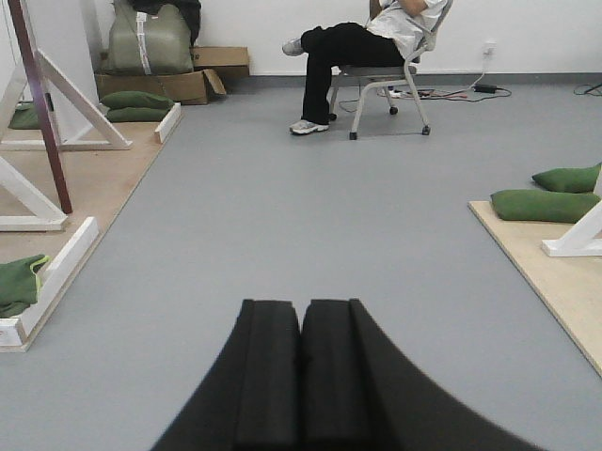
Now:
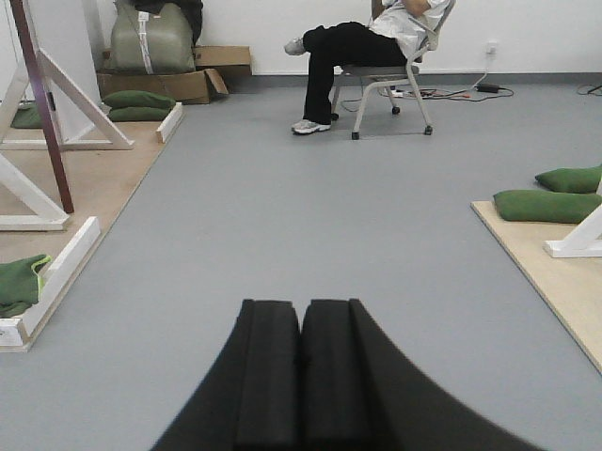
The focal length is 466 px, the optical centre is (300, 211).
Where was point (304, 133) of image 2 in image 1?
[302, 134]
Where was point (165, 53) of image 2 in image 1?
[163, 53]
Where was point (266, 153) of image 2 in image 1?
[264, 153]
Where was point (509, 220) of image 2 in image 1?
[506, 219]
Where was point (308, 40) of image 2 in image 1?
[305, 41]
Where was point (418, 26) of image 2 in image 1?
[415, 27]
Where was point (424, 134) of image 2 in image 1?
[422, 135]
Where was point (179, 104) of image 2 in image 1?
[177, 105]
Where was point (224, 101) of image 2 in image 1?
[222, 101]
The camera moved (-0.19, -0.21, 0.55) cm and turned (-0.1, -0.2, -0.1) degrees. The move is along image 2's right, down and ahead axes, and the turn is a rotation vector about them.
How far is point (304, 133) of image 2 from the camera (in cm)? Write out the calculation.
In image 1: (302, 134)
Lens distortion: small
Corrected for the turn = (302, 134) rotated by (0.1, 0.2, 0.1) degrees = (304, 133)
Parallax in x = 304 - 304 = 0 px, too small to triangulate
Estimated depth ≈ 301.4 cm
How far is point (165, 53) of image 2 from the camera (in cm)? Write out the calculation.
In image 1: (163, 53)
Lens distortion: small
Corrected for the turn = (163, 53) rotated by (0.1, 0.2, 0.1) degrees = (165, 52)
Parallax in y = 52 - 53 = -1 px, too small to triangulate
Estimated depth ≈ 347.1 cm
